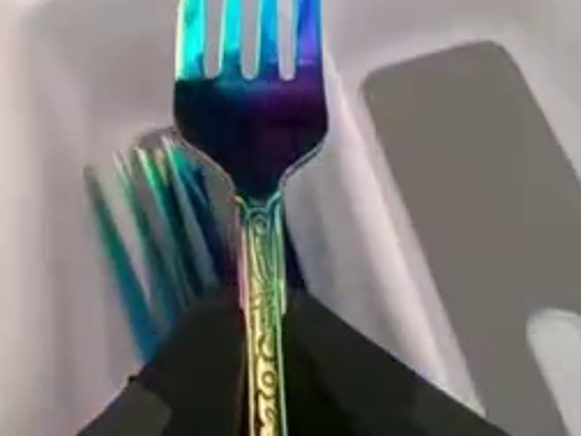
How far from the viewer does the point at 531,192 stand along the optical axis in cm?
14.8

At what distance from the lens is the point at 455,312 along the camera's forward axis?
0.449 feet

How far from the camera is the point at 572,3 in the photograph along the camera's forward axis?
157mm

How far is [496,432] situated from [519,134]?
0.315ft

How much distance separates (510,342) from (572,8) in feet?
0.231

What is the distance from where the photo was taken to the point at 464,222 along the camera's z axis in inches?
5.73

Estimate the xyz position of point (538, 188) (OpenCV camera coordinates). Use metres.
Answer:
(0.046, -0.006, 0.148)

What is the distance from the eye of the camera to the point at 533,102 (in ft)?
0.520

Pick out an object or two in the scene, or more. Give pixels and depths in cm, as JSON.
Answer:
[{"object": "iridescent fork", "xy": [252, 84], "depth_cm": 9.7}]

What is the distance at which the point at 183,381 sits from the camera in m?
0.074

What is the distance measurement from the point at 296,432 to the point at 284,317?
1.4 centimetres

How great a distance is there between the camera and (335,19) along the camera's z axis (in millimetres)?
170

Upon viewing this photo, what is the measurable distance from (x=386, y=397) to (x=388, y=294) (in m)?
0.064

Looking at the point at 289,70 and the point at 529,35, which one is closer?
the point at 289,70

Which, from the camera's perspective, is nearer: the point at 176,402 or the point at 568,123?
the point at 176,402

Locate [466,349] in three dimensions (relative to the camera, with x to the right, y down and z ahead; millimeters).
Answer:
(29, 22, 133)

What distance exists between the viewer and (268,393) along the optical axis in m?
0.088

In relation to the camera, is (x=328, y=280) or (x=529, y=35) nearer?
(x=328, y=280)
